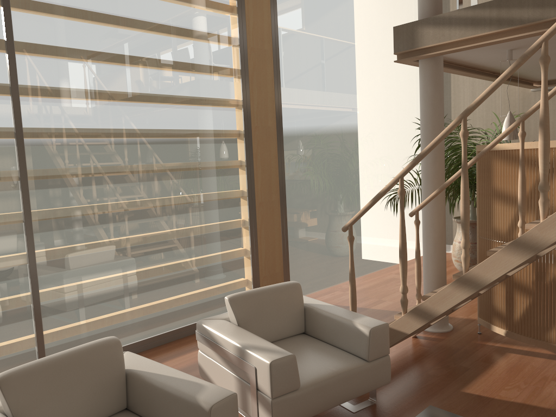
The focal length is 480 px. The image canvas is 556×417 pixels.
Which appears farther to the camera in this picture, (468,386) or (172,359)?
(172,359)

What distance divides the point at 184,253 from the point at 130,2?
7.25 ft

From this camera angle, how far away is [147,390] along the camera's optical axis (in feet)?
7.58

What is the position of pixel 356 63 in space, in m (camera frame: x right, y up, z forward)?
(1.01, 1.87, 6.21)

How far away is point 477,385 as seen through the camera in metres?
3.30

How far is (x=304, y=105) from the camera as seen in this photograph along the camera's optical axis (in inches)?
219

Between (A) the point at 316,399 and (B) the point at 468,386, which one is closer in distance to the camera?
(A) the point at 316,399

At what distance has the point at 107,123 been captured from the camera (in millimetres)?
3900

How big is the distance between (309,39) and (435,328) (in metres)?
3.44

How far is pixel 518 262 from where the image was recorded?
8.56 ft

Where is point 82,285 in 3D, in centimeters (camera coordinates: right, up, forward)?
(-155, -61, 380)

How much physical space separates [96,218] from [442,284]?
301cm

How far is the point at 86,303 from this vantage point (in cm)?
383

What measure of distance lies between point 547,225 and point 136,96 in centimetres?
320

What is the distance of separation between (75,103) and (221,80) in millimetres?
1473

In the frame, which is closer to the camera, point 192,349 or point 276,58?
point 192,349

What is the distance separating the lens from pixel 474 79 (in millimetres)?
7154

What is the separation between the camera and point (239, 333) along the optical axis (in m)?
2.88

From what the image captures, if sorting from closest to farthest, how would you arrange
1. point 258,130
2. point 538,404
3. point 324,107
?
1. point 538,404
2. point 258,130
3. point 324,107

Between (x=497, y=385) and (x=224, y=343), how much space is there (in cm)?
191

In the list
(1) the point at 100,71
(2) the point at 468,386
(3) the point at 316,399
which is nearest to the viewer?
(3) the point at 316,399

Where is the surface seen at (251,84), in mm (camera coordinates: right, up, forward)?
(-271, 1273, 4961)

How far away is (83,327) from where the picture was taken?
12.5 ft
